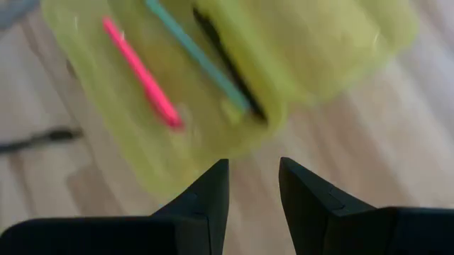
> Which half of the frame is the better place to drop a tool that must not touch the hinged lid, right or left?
Left.
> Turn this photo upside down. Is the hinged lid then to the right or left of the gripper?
Left.
